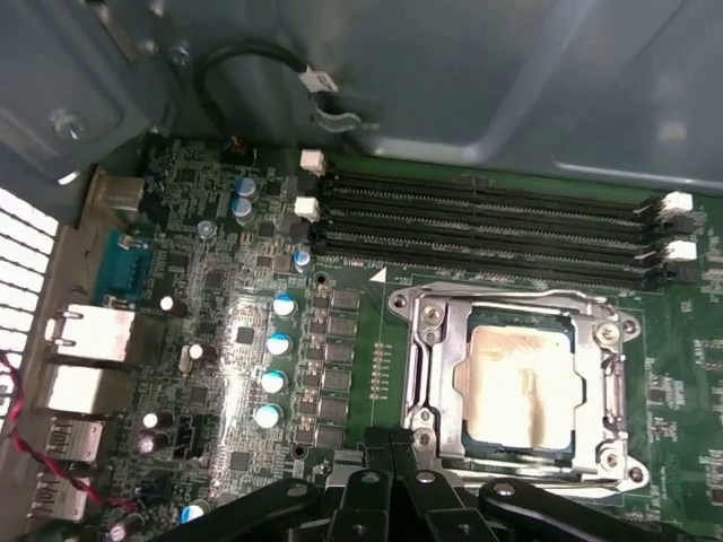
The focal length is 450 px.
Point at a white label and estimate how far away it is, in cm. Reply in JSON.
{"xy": [318, 81], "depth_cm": 15.5}
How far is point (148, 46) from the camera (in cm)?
13.2
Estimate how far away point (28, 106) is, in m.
0.11
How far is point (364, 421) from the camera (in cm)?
16.8
